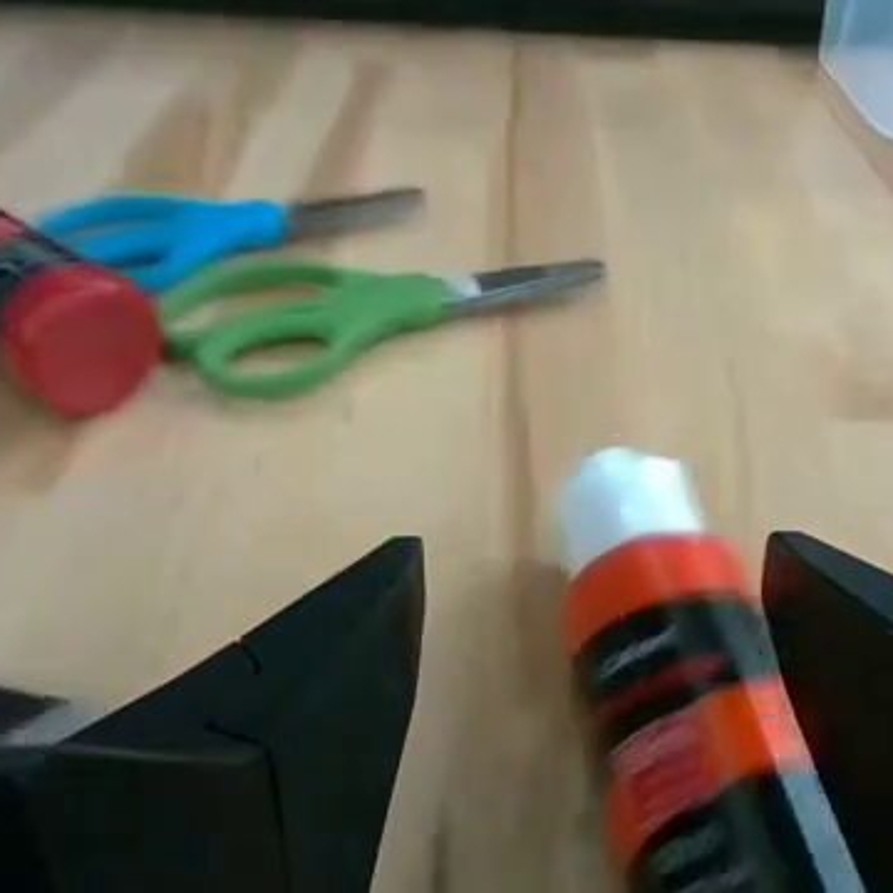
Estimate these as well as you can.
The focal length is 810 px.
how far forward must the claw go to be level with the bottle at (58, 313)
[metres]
0.074 metres.

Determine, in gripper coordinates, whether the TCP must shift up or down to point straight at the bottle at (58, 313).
Up.

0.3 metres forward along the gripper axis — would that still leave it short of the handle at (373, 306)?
No.

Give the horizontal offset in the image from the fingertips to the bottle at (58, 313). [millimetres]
Left by 113 millimetres.

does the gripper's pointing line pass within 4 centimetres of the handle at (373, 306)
No.

